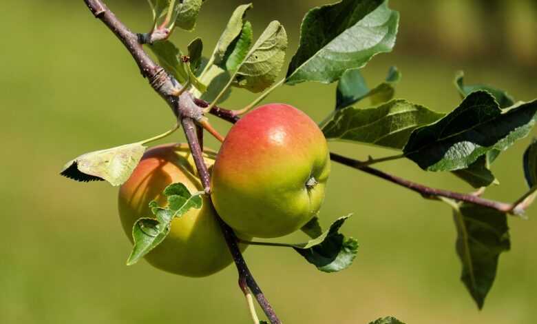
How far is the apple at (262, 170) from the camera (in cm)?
275.8
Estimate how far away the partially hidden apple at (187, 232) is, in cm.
280.1
